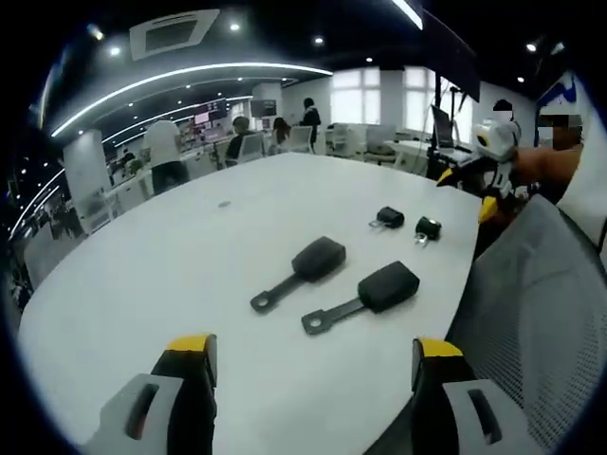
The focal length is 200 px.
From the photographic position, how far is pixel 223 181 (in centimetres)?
73.7

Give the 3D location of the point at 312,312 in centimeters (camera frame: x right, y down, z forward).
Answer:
(0.1, 8.7, 23.6)

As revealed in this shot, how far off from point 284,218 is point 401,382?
377mm

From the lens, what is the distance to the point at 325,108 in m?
4.689

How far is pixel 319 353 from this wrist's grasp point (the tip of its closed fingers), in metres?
0.096

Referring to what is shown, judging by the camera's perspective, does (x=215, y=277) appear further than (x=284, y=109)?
No

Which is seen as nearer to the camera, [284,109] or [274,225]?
[274,225]

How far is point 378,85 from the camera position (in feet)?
11.517

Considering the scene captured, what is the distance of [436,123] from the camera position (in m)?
0.722

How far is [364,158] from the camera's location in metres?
2.917

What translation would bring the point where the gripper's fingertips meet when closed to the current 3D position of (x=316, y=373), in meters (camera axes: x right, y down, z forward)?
(0.001, 0.074, 0.054)

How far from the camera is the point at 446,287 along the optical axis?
24.9 centimetres

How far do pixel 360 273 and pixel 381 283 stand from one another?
2.06 inches

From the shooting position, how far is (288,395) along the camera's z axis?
0.149 m

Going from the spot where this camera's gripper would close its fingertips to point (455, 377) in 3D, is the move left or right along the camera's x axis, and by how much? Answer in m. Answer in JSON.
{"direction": "right", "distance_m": 0.059}

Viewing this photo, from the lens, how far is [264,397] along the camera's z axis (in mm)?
145

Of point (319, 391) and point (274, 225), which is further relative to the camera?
point (274, 225)

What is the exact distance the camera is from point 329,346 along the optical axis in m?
0.196

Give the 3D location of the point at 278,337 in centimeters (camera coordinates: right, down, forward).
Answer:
(-3.8, 10.9, 20.6)

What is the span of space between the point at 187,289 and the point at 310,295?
7.49 inches

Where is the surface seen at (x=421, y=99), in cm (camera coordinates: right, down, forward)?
(237.4, -308.5, 304.7)

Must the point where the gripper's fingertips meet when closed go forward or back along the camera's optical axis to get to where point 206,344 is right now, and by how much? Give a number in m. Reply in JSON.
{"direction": "back", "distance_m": 0.033}

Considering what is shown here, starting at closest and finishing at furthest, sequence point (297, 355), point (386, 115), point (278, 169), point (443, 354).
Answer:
point (443, 354)
point (297, 355)
point (278, 169)
point (386, 115)

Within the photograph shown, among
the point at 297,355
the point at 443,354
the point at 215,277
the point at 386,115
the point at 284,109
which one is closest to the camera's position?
the point at 443,354

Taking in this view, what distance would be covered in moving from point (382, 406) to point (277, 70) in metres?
6.288

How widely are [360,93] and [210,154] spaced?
392.5 cm

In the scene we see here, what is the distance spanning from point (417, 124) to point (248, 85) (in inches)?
194.74
